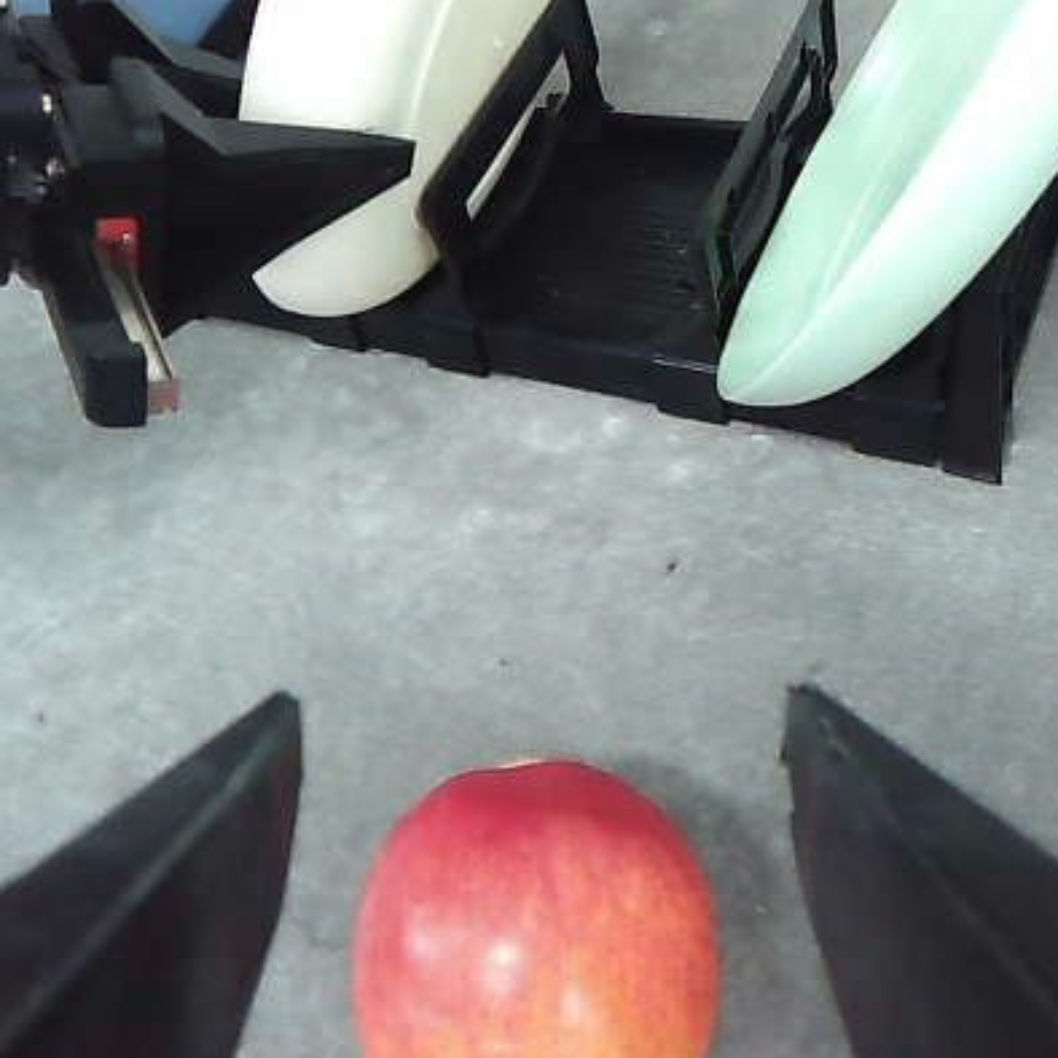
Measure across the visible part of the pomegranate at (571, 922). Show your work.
Real size ≈ 7.6 cm
Opposite edges: (355, 922), (718, 922)
Apparent size = 718 − 355 = 363 px
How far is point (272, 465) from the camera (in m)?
0.418
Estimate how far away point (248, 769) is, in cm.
10.5
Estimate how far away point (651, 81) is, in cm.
48.1
